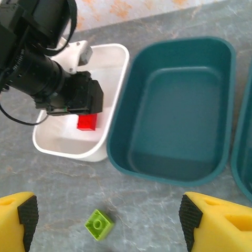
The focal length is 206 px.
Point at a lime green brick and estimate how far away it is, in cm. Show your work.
Location: (99, 224)
Endpoints: (88, 217), (108, 232)
Size in the image = √((108 - 88)² + (232 - 217)²) = 25 px
True size ≈ 3.8 cm
Depth = focal length · true size / size in the image = 206 · 3.8 / 25 = 31.3 cm
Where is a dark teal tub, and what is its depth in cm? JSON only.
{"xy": [173, 105], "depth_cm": 36.8}
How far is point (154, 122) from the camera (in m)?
0.369
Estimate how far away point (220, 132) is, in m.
0.307
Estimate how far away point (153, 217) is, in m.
0.303
